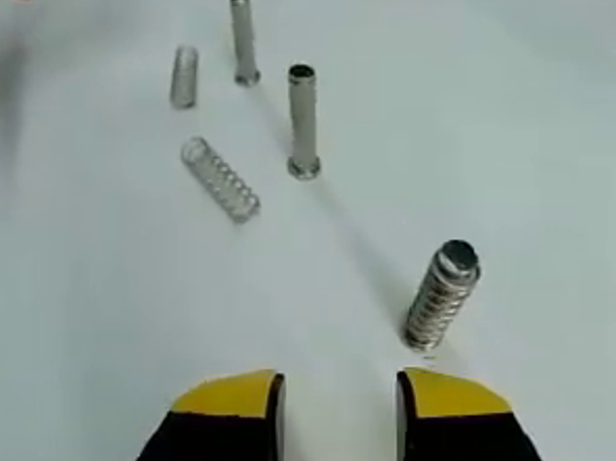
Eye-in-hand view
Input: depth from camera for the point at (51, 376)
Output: Roughly 15.2 centimeters
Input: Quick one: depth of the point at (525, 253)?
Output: Roughly 18.7 centimeters
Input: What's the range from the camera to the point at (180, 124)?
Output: Roughly 24.2 centimeters
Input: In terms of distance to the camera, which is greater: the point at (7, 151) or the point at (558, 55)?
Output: The point at (558, 55)
